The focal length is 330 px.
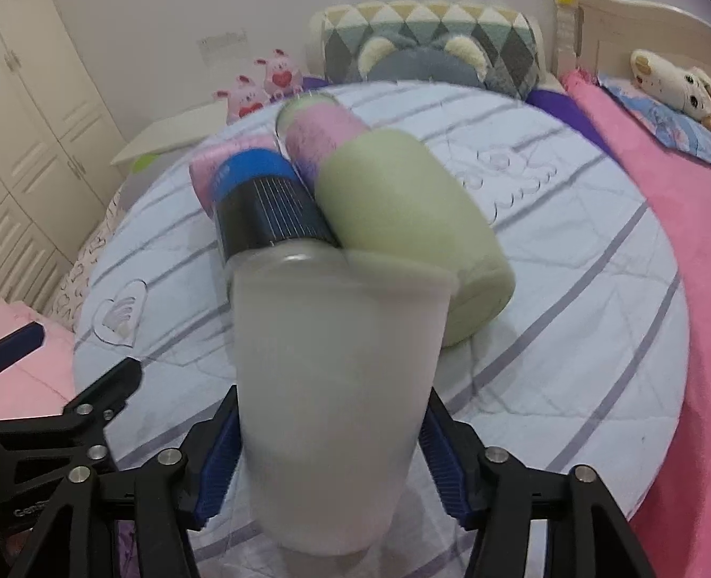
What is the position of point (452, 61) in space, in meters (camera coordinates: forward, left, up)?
(0.685, -0.265, 0.599)

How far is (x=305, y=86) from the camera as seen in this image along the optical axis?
0.810 m

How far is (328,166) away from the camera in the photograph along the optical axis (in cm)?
17.0

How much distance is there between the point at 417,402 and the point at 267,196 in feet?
0.424

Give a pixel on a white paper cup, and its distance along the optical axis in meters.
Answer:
[336, 403], 0.080 meters

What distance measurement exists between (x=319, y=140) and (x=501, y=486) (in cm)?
20.6

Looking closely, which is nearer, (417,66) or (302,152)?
(302,152)

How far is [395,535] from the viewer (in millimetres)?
111

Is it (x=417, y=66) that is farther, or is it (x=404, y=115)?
(x=417, y=66)

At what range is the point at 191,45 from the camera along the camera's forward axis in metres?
1.002

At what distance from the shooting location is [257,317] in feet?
0.275

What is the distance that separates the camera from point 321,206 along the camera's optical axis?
0.179m

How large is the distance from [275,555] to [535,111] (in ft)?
1.553

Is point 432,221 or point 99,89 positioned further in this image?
point 99,89

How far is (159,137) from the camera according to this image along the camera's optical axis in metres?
1.152

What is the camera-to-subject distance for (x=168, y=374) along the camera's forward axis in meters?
0.173

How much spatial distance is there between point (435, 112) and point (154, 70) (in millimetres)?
1574

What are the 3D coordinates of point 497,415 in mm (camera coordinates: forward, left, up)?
(136, -68, -58)
